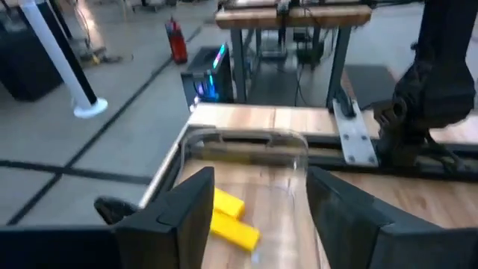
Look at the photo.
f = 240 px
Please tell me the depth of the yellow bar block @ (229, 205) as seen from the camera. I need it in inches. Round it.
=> 14 inches from the camera.
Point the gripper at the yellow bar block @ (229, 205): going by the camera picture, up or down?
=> Down, in its own frame.
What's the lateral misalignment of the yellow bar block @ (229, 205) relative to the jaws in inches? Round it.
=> Probably 1 inch to the left.
